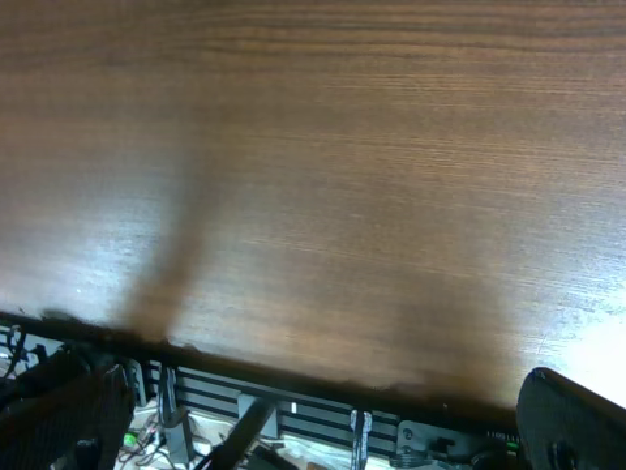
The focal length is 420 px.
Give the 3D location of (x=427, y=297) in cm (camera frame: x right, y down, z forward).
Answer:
(10.3, 5.6, 38.0)

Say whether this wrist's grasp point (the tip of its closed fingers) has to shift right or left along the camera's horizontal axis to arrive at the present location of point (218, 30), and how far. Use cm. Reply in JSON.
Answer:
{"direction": "left", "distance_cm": 8.5}

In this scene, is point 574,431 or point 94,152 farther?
point 94,152

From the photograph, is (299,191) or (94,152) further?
(94,152)

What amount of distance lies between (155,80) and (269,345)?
29.0cm

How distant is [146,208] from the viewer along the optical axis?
45.8 cm

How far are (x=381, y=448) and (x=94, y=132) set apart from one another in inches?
17.38

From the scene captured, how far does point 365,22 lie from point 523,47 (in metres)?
0.119

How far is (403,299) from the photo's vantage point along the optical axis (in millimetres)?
388

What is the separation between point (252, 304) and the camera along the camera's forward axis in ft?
1.471

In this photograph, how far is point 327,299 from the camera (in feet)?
1.364

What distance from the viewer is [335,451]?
0.451m

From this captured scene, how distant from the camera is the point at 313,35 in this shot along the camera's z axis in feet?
1.134

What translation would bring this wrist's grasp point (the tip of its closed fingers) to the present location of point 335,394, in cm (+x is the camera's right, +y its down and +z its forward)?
(2.2, 13.0, 34.1)

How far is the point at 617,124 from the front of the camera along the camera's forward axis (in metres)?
0.293

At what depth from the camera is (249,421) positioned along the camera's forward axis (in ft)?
1.440

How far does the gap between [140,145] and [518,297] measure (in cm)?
38.8

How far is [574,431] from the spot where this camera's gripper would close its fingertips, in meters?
0.049

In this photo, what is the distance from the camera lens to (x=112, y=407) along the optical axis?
0.090 meters

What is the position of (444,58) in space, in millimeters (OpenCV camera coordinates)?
(100, -135, 318)

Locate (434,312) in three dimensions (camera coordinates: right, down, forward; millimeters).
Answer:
(111, 71, 382)

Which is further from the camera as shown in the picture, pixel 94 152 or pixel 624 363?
pixel 94 152

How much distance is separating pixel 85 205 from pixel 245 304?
8.64 inches

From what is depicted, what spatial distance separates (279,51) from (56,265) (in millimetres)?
391

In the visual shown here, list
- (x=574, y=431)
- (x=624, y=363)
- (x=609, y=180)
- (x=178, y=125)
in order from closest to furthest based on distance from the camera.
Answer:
(x=574, y=431)
(x=609, y=180)
(x=624, y=363)
(x=178, y=125)

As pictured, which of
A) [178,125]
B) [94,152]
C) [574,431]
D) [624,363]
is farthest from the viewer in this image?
[94,152]

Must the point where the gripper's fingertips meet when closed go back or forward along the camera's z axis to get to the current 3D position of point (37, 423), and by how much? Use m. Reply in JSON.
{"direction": "back", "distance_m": 0.027}
